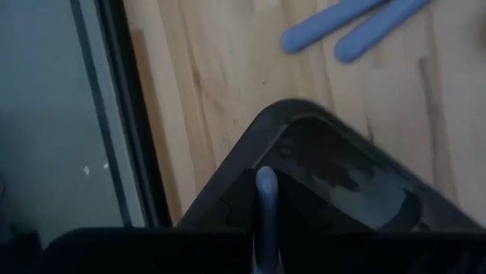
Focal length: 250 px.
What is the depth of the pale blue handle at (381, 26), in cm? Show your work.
Physical span ≈ 1.6 cm
Edges: (373, 16), (387, 33)
Span in the image = √((387 - 373)² + (33 - 16)²) = 22 px
Distance = focal length · physical span / span in the image = 250 · 1.6 / 22 = 18.2 cm
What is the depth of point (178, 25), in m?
0.231
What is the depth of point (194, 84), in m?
0.233
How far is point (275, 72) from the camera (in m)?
0.206
